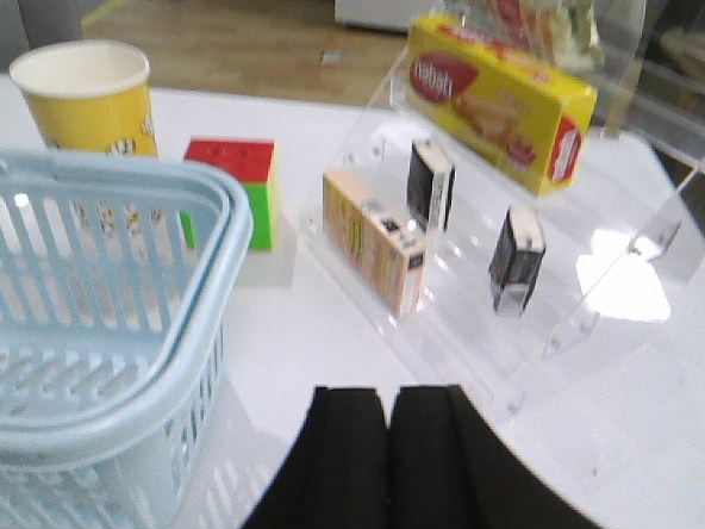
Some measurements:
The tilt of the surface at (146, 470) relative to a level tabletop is 82°.
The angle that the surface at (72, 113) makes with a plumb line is 11°.
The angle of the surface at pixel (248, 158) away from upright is 89°.
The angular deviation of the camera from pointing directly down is 49°.
